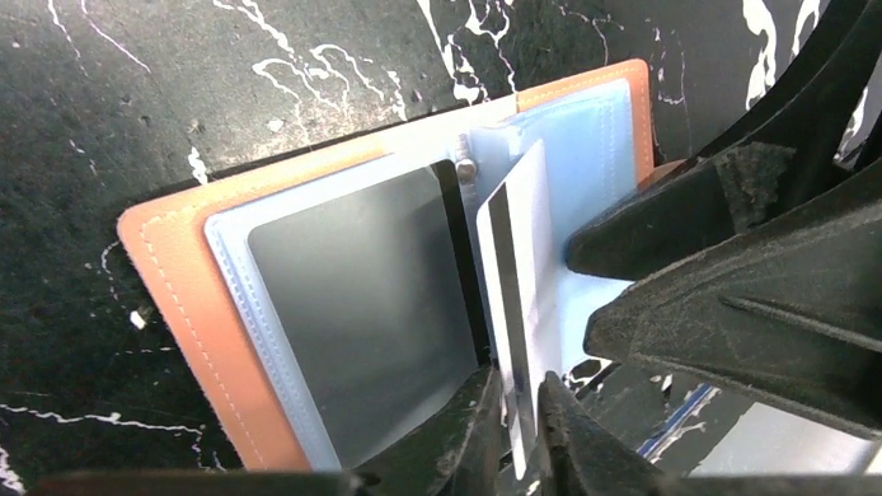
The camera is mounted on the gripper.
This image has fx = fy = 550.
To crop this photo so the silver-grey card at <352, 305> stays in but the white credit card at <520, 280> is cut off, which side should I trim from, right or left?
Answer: right
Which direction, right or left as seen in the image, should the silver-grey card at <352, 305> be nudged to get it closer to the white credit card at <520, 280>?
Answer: right
